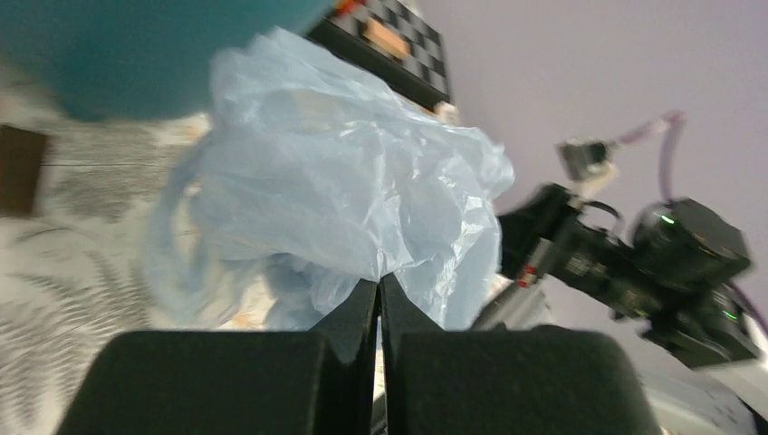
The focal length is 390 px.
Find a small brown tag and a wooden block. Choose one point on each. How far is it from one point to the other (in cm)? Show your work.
Small brown tag: at (23, 144), depth ≈ 26.0 cm
Wooden block: at (379, 35), depth ≈ 55.6 cm
Offset across the image ≈ 31.9 cm
Depth offset = 55.6 - 26.0 = 29.6 cm
Straight-line distance = √(offset across the image² + depth offset²) = √(31.9² + 29.6²) = 43.5 cm
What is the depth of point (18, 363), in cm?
24.0
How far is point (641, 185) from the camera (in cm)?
67.3
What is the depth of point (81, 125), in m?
0.300
